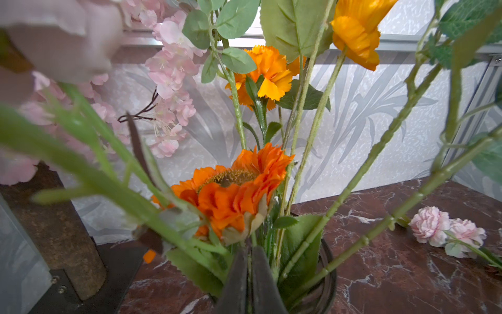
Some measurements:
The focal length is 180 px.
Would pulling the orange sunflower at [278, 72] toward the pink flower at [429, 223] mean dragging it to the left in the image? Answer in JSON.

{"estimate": "no"}

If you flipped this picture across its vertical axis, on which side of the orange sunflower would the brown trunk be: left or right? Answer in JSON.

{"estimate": "right"}

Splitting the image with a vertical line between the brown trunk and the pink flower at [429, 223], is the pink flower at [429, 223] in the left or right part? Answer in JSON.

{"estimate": "right"}

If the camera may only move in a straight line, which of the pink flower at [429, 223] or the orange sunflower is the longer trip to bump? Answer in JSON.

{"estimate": "the pink flower"}

